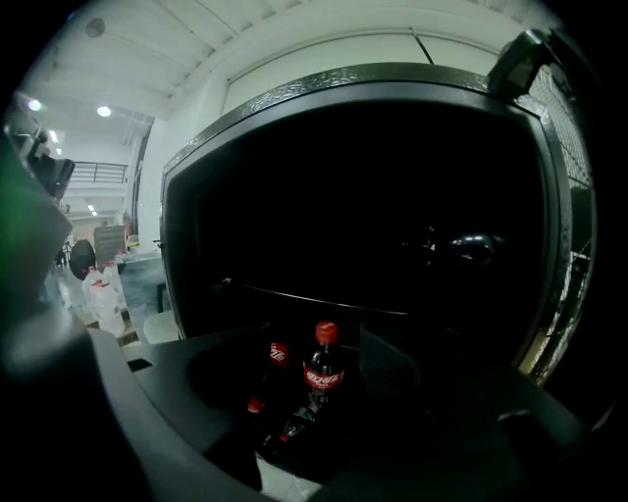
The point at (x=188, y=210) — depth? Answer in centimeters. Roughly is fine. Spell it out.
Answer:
fifteen centimetres
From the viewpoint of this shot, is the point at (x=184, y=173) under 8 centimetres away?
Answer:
no
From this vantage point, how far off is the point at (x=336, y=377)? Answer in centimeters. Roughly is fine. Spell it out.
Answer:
sixteen centimetres
